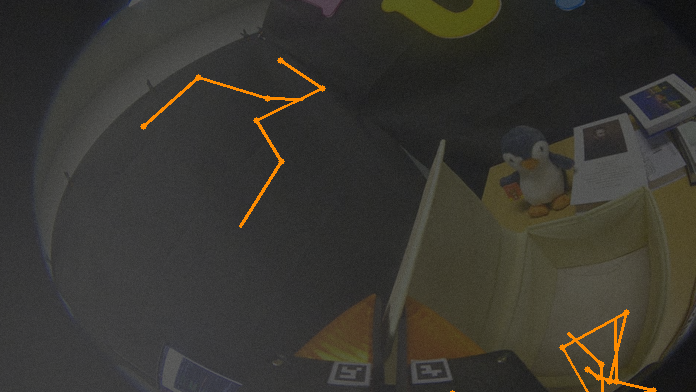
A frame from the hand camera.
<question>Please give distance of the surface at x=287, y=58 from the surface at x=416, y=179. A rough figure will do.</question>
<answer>32 in</answer>
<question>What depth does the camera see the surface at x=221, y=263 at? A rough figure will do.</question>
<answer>25 in</answer>
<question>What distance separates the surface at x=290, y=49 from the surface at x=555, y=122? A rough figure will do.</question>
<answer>43 in</answer>
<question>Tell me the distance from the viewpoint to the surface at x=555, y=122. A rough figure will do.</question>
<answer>21 in</answer>
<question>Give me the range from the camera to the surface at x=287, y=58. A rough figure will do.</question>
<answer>34 in</answer>
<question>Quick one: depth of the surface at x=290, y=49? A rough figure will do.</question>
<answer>34 in</answer>
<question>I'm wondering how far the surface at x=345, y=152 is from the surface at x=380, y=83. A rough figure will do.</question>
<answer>13 in</answer>
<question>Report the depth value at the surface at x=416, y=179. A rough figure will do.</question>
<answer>39 in</answer>
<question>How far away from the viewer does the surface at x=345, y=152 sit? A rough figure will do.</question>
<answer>34 in</answer>
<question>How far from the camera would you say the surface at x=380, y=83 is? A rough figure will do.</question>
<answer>33 in</answer>
